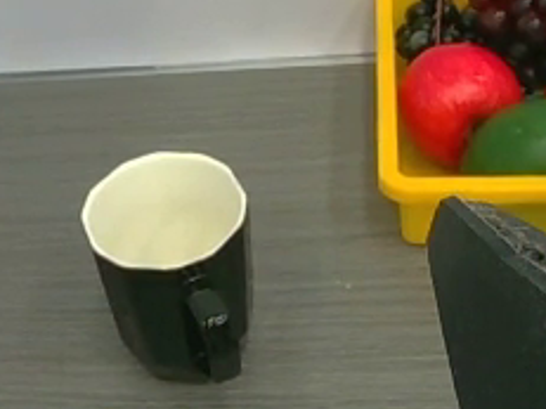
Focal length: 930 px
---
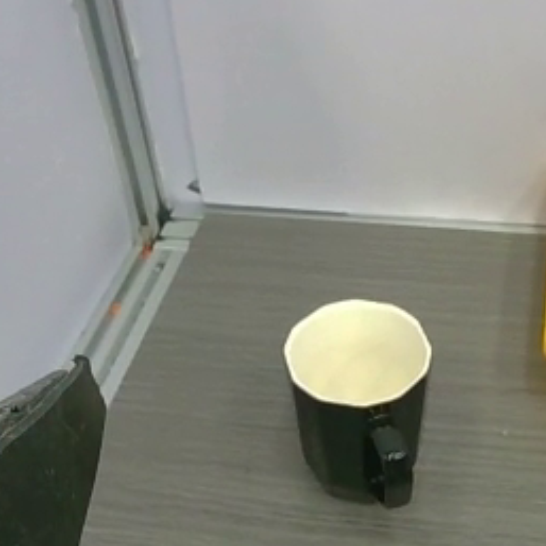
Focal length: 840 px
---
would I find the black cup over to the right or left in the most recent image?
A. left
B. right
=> B
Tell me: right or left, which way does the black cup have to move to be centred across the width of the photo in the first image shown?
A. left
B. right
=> B
